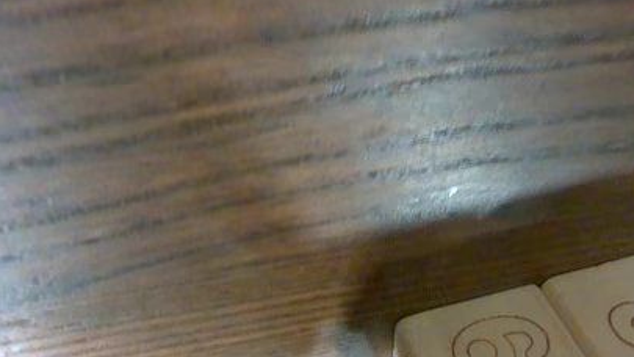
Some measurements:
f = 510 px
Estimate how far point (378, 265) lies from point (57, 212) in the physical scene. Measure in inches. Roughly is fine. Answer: 2 inches
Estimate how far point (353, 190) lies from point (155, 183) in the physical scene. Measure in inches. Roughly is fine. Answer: 1 inch
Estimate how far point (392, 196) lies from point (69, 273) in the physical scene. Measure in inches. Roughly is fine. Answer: 2 inches
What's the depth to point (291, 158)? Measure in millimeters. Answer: 65 millimeters
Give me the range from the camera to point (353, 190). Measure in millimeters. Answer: 71 millimeters
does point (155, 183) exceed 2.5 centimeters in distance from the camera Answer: yes
